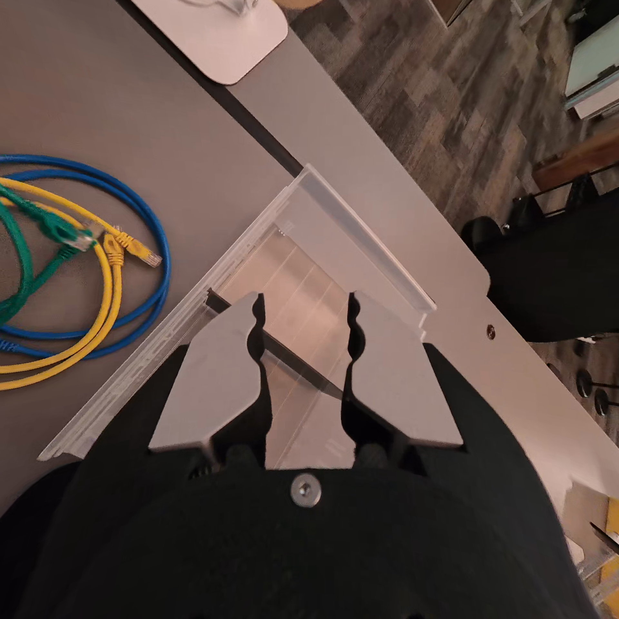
**Question:** How far is the spot at (x=518, y=482) from me, looking through this camera?
**Answer:** Measured from the camera, the spot at (x=518, y=482) is 0.05 m away.

**Question:** Please report the distance between the lens and the spot at (x=391, y=114).
**Answer:** The z-distance from the camera to the spot at (x=391, y=114) is 1.49 m.

**Question:** What's the camera's distance to the spot at (x=506, y=78)?
**Answer:** The camera is separated from the spot at (x=506, y=78) by 2.17 m.

**Question:** Along the camera's viewing axis, how much farther is the spot at (x=599, y=157) than the spot at (x=407, y=341)?
**Answer:** The spot at (x=599, y=157) is farther from the camera than the spot at (x=407, y=341) by 1.81 m.

**Question:** From the camera, how far is the spot at (x=511, y=211)?
**Answer:** In this image, the depth of the spot at (x=511, y=211) is roughly 2.02 m.

**Question:** what is distance between the spot at (x=518, y=482) and the spot at (x=599, y=157)
**Answer:** The Euclidean distance from the spot at (x=518, y=482) to the spot at (x=599, y=157) measures 3.02 m.

